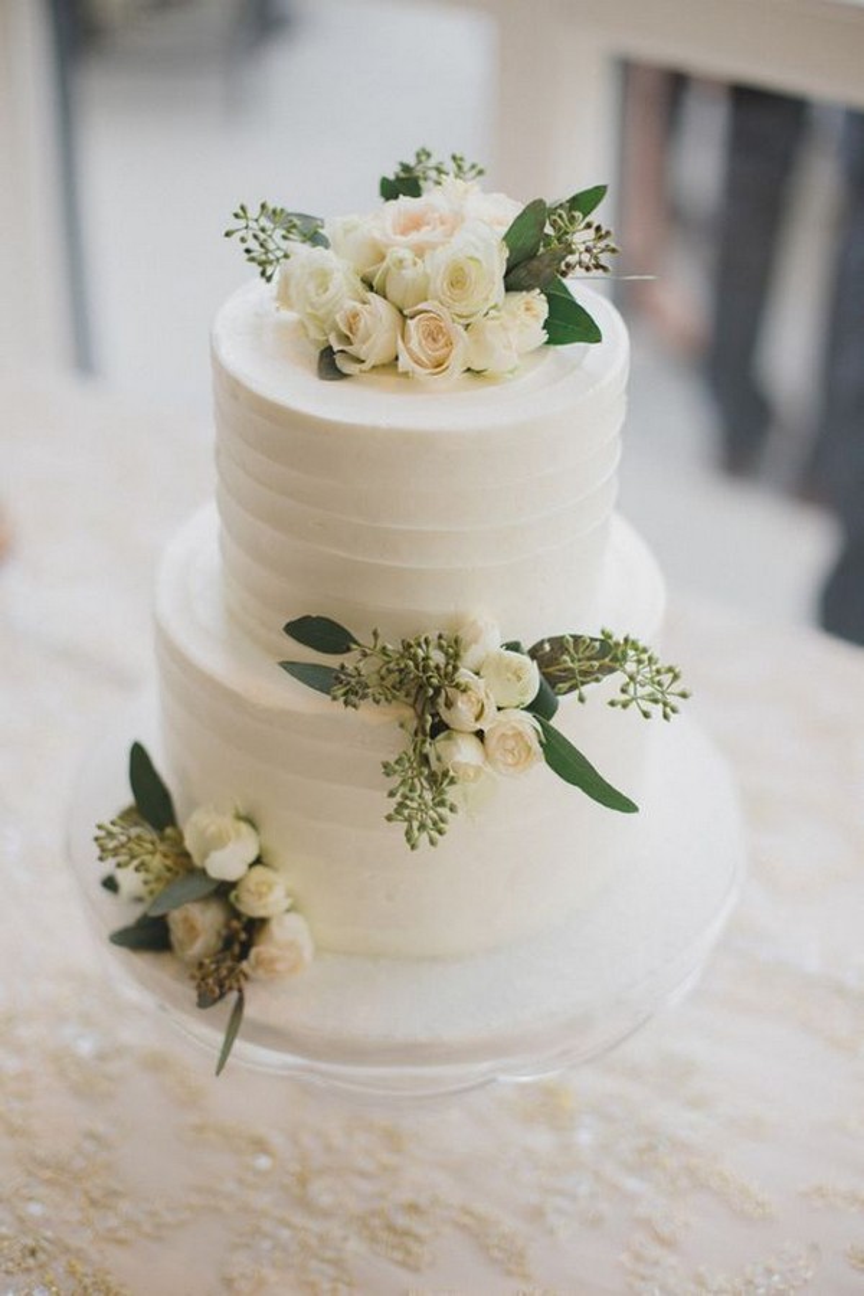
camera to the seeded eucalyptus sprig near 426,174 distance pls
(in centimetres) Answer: The z-distance from the camera to the seeded eucalyptus sprig near 426,174 is 91.6 cm.
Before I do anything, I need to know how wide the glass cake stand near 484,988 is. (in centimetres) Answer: From the image, the width of the glass cake stand near 484,988 is estimated at 24.6 cm.
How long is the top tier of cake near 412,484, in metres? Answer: A ruler laid along the top tier of cake near 412,484 would read about 0.150 m.
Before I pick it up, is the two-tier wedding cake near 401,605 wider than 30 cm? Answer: no
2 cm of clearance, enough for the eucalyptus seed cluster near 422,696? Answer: no
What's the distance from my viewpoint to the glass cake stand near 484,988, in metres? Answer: The glass cake stand near 484,988 appears at a camera distance of 0.902 m.
